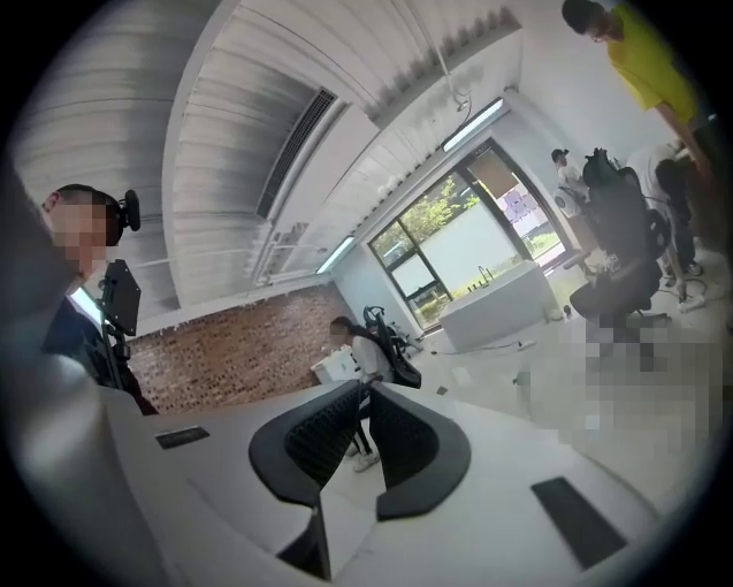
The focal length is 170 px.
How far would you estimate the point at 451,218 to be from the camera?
499.7cm

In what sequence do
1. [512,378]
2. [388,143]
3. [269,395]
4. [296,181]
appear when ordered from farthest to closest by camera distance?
[269,395], [388,143], [296,181], [512,378]

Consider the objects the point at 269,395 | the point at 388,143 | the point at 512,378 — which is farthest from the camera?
the point at 269,395

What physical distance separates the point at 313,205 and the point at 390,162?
2352 mm

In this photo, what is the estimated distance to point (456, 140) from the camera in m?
2.907

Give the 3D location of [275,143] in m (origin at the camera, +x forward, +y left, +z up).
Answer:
(1.931, 1.315, 2.207)

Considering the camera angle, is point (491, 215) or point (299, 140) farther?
point (491, 215)

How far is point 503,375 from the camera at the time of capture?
1.859 metres

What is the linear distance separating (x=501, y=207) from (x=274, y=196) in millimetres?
5717

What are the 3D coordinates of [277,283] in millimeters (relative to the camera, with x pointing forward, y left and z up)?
(5523, 2975, 333)

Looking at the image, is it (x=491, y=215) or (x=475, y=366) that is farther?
(x=491, y=215)

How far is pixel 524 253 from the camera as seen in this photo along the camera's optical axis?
4044 millimetres

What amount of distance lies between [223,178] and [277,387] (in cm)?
467.4

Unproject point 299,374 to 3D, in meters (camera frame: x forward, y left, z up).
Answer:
(4.577, 1.902, -2.324)

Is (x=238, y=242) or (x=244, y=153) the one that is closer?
(x=244, y=153)

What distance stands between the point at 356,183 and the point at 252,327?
184.29 inches

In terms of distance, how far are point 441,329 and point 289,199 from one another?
5.809 m

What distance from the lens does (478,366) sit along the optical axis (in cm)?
246.2

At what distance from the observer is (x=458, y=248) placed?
5077 mm

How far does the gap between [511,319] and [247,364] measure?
19.358 feet

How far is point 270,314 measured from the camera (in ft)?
16.076

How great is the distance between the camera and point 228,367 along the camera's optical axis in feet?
11.199

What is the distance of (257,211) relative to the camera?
2541 millimetres
